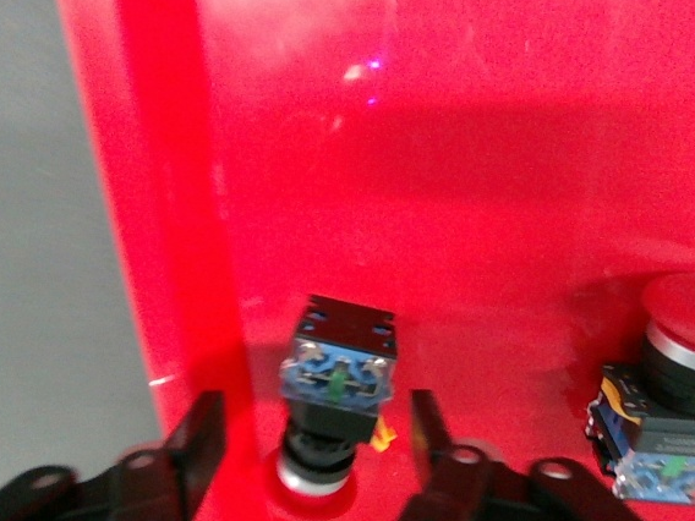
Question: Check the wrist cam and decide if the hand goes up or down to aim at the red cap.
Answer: Up, in its own frame.

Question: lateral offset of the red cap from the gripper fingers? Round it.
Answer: 12 cm right, approximately.

